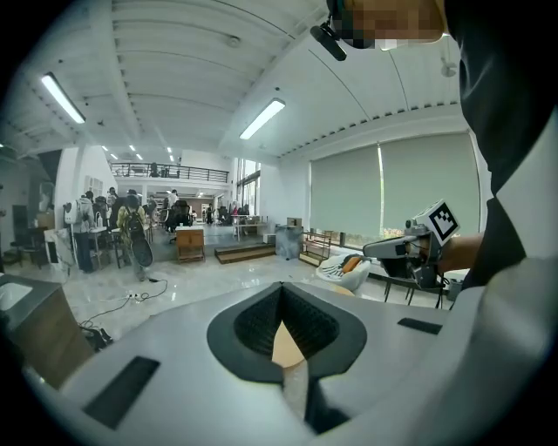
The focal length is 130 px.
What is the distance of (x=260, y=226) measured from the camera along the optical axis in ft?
15.91

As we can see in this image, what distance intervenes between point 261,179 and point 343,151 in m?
3.32

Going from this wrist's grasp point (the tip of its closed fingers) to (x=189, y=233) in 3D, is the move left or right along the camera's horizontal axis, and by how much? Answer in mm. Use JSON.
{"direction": "left", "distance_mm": 1929}

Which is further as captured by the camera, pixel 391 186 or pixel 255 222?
pixel 255 222

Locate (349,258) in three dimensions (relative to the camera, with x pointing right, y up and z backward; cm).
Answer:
(127.2, -69.6, -219.1)

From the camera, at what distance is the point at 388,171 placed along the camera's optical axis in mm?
1936

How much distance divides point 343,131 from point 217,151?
9.574 ft

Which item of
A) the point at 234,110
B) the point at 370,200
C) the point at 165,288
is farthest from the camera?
the point at 370,200

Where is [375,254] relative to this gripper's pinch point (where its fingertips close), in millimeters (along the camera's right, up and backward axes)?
(176, -13, -106)

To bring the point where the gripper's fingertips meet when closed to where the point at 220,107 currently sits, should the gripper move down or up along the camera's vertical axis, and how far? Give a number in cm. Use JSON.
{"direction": "up", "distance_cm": 193.6}

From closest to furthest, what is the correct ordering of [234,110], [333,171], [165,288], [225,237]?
[165,288]
[234,110]
[333,171]
[225,237]

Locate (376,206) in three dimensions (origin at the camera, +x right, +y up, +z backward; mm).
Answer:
(1853, 256, -2189)

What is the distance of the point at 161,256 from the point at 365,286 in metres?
4.27

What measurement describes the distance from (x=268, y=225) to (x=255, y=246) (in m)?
1.17

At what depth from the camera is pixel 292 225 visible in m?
3.62

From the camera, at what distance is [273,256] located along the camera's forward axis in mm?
3386

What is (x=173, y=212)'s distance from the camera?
299.9cm

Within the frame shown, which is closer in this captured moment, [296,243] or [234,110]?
[234,110]

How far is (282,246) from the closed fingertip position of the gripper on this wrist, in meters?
3.25

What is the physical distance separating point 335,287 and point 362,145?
267.0 centimetres

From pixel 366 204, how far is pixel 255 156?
10.097 feet

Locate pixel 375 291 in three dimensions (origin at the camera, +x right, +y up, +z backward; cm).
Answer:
(151.0, -112.5, -165.7)

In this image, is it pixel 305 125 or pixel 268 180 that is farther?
pixel 268 180

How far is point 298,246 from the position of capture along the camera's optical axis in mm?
3269

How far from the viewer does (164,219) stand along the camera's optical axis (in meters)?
3.47

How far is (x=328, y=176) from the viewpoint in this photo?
2.98m

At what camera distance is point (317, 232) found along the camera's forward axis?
335.6 cm
